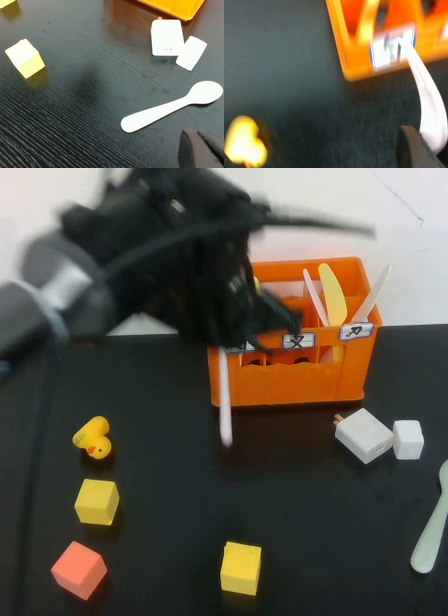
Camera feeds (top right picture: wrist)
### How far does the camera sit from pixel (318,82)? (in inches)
13.2

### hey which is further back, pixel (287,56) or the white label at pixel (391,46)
pixel (287,56)

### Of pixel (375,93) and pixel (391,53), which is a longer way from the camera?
pixel (375,93)

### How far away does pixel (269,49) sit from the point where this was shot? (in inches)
13.5

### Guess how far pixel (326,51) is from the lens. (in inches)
13.5

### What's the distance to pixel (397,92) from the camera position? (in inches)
13.0

